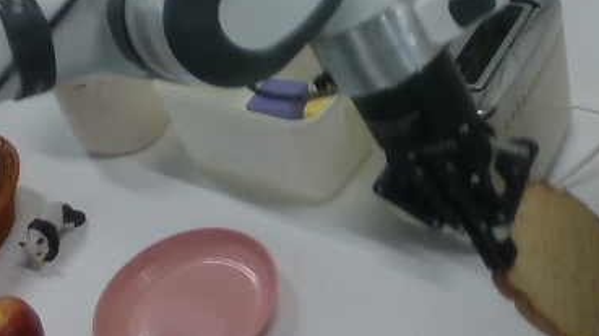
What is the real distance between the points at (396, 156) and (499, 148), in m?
0.069
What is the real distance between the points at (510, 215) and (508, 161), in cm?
4.2
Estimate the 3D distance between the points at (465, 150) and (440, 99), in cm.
4.7
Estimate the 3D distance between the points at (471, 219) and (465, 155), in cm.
6.6
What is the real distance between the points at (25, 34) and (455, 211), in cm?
31.7
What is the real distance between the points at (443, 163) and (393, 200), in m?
0.061
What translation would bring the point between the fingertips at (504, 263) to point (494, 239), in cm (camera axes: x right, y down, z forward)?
-1.1, -2.2, -1.9
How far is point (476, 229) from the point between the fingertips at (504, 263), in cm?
4.5
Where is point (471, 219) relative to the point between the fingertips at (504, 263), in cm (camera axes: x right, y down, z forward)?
-2.6, -3.5, -1.5
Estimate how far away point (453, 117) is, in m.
0.647
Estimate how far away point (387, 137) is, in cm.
65.5
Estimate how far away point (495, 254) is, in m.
0.705
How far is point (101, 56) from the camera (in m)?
0.643
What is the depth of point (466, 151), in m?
0.664
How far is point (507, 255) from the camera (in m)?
0.706
